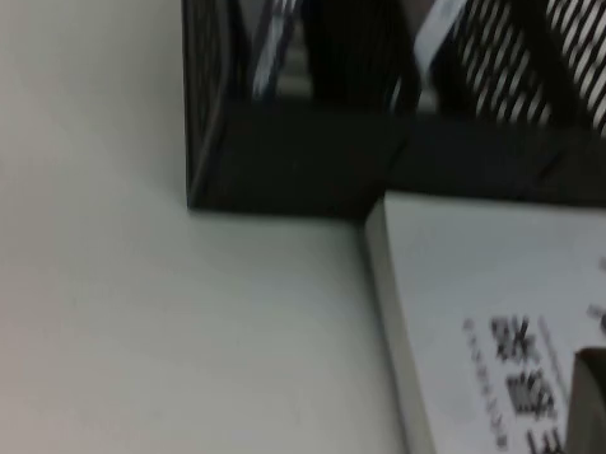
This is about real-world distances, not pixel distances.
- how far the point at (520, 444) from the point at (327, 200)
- About 153 millimeters.
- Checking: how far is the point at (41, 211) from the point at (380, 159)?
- About 170 millimeters.
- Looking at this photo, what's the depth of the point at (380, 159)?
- About 381 millimeters.
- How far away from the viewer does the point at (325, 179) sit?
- About 391 millimeters.
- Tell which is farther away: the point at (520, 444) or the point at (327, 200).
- The point at (327, 200).
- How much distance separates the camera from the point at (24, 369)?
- About 339 millimeters.
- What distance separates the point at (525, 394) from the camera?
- About 359 millimeters.
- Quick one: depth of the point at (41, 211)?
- About 389 millimeters.
